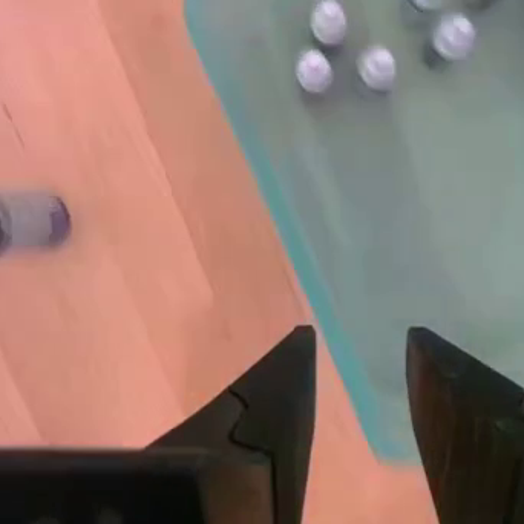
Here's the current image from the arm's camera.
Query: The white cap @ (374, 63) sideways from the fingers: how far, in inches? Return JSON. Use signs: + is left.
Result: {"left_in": -0.7}
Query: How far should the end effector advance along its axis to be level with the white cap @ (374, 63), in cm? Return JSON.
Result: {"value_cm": 17.8}
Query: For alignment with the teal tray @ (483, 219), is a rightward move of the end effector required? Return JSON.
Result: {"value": true}
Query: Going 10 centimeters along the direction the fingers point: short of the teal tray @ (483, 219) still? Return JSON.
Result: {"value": true}
